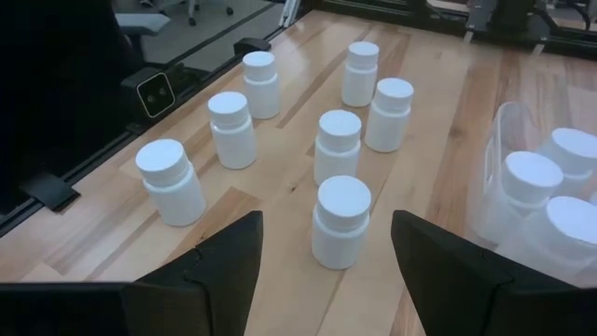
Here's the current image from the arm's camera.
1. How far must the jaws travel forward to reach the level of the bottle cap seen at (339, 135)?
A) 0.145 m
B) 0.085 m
A
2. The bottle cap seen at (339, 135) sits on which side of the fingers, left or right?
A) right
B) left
A
